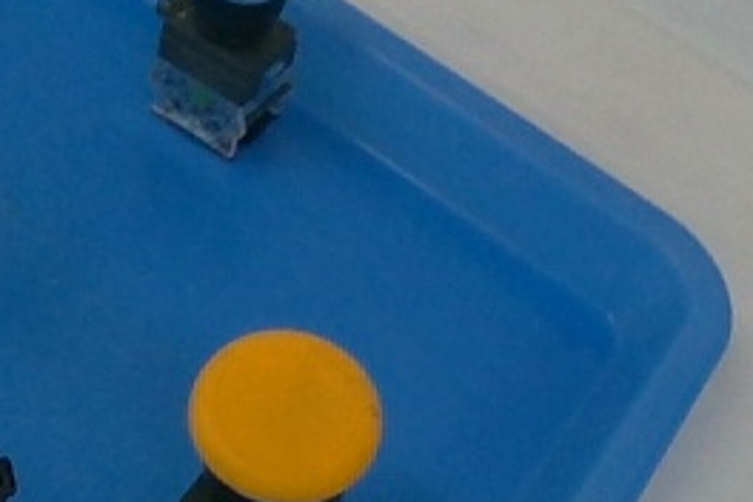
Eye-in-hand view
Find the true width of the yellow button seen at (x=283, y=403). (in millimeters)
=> approx. 38 mm
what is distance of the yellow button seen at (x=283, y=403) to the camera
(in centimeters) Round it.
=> approx. 22 cm
